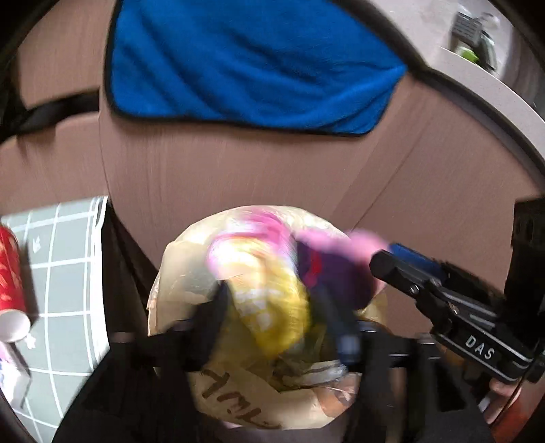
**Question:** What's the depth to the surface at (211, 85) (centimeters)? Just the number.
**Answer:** 14.5

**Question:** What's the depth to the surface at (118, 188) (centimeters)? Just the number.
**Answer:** 18.3

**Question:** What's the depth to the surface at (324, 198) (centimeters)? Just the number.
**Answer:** 38.8

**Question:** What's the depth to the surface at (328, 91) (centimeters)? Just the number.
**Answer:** 19.6

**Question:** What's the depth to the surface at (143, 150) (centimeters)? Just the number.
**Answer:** 17.0

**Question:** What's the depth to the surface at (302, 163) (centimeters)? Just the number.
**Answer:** 29.0

